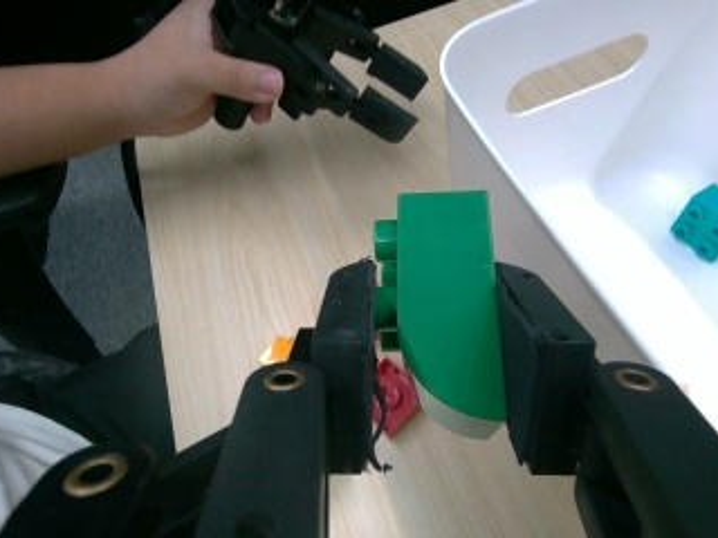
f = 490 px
How far off is the red block located at (400, 393) from whoever took this picture, in cm? Just the number.
=> 26
From the viewpoint of this shot, is the teal block located at (712, 220) under 13 cm away? Answer yes or no.
=> No
the depth at the green block located at (447, 314), in cm? Just the number.
=> 10
Could you work out the distance between the red block located at (400, 393) and the green block located at (447, 314), in cm? Just the number.
=> 18
